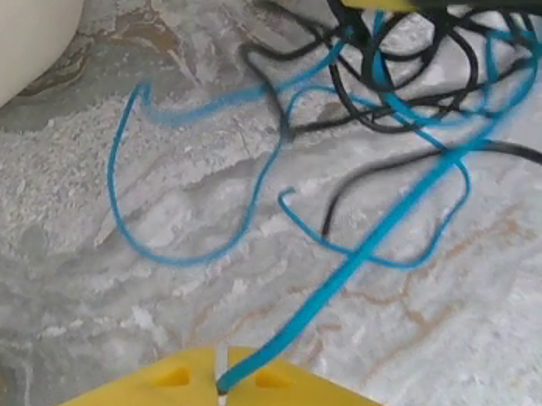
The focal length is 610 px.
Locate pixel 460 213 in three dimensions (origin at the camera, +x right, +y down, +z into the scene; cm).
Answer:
(7.0, 0.4, 23.8)

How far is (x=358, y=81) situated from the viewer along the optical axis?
0.824 feet

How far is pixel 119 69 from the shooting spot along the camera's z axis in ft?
0.829

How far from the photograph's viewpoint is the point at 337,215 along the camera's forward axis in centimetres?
23.5

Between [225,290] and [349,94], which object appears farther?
[349,94]

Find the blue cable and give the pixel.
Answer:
(285, 327)

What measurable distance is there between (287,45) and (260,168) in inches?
2.32

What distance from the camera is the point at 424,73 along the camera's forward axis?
259mm

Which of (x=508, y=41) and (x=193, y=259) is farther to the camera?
(x=508, y=41)

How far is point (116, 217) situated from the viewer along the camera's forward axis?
0.754 feet

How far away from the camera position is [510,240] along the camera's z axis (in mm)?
235

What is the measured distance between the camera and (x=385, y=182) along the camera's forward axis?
9.47 inches

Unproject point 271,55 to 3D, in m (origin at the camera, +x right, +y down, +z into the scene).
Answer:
(0.000, -0.063, 0.259)

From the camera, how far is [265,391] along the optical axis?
0.079 m

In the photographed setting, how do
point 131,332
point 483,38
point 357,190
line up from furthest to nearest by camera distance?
point 483,38, point 357,190, point 131,332

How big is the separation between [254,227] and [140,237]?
4.3cm

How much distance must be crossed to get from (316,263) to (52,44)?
132 mm
